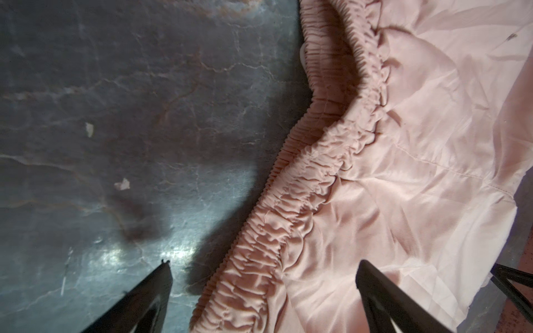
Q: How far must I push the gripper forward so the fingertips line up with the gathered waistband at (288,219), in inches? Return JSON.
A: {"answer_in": 1.4}
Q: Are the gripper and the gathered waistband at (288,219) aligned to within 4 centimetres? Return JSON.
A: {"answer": true}
